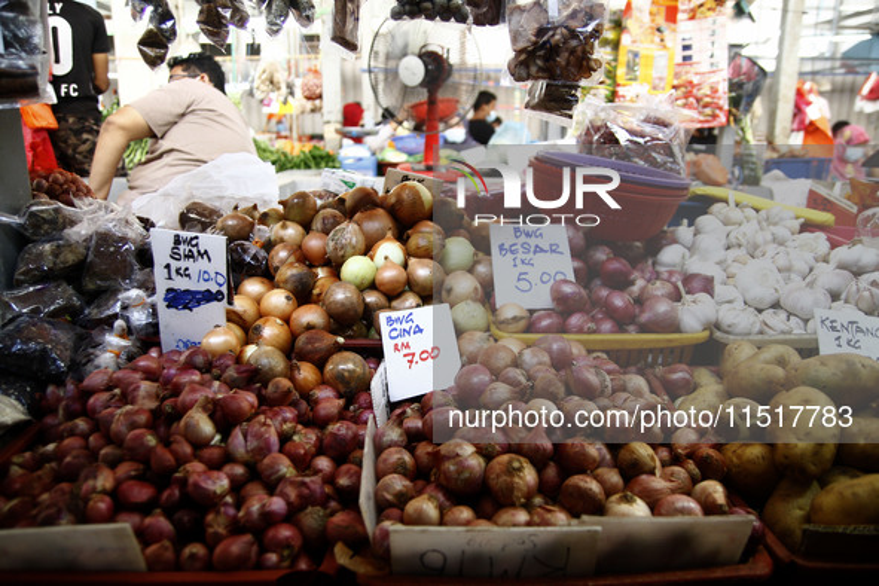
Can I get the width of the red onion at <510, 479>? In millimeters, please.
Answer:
54 millimeters
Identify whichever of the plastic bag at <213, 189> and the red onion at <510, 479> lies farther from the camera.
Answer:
the plastic bag
